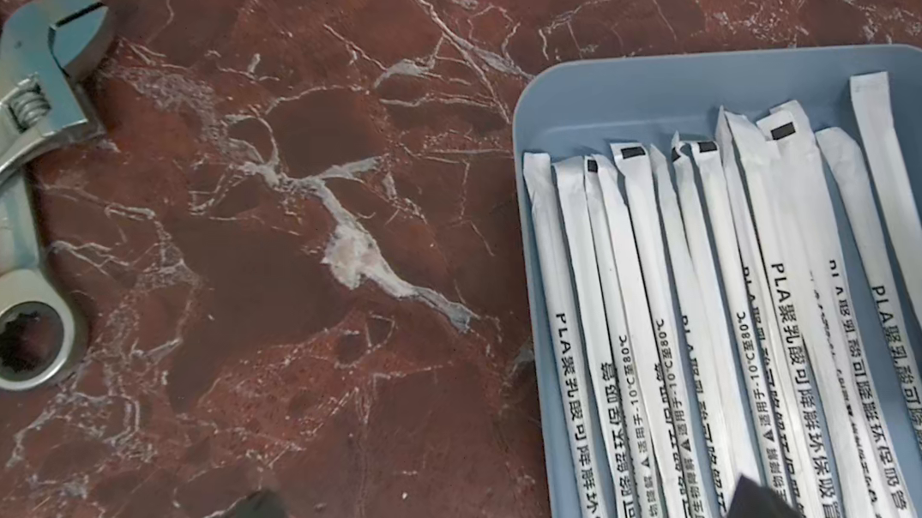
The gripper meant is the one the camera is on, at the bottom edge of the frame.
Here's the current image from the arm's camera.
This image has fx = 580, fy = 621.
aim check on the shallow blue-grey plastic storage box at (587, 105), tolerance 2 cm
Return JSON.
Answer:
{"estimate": false}
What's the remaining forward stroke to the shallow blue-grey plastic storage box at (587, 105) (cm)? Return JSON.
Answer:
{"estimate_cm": 16.5}
